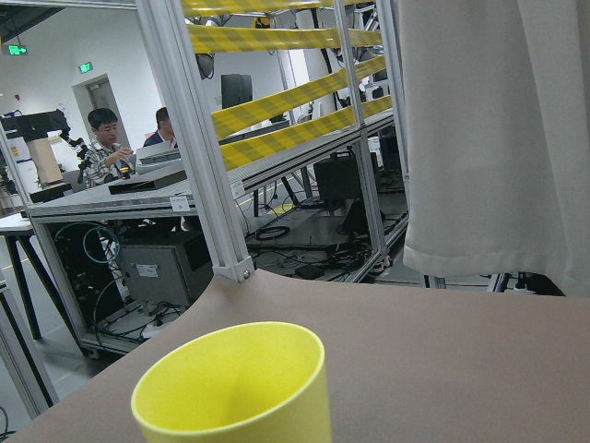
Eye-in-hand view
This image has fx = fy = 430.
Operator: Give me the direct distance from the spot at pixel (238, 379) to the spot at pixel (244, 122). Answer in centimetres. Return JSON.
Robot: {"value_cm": 136.8}
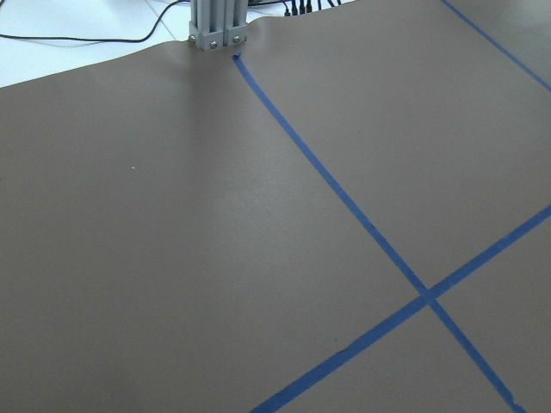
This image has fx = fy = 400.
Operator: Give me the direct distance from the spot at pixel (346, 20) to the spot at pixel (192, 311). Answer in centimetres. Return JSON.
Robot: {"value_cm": 46.7}
